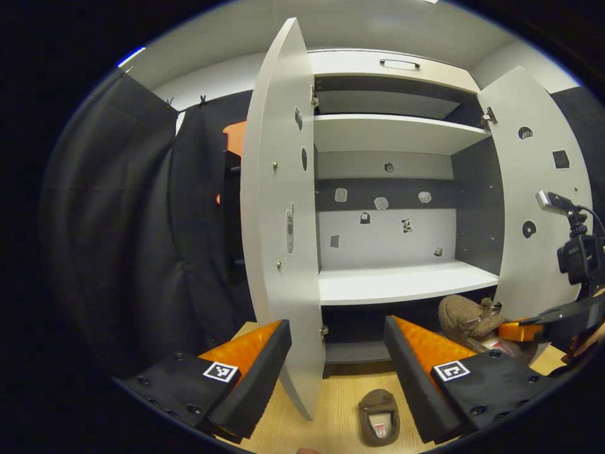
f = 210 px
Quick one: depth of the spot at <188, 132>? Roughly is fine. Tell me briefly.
Looks like 94 cm.
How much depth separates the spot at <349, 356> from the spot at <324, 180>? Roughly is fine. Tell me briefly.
Estimated 23 cm.
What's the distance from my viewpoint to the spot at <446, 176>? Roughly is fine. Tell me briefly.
I'd estimate 54 cm.
